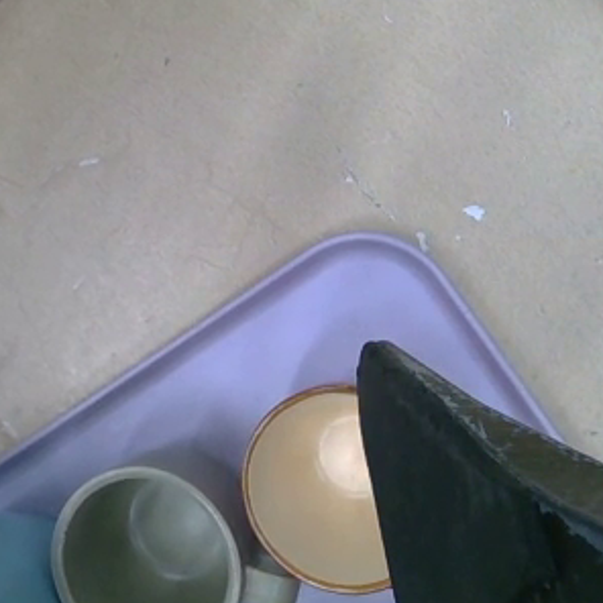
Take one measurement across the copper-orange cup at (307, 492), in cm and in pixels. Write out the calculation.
True size ≈ 6.1 cm
Opposite edges: (291, 398), (325, 590)
Size in pixels = √((325 - 291)² + (590 - 398)²) = 195 px
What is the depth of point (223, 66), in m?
0.33
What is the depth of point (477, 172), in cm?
29.6
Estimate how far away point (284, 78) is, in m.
0.32
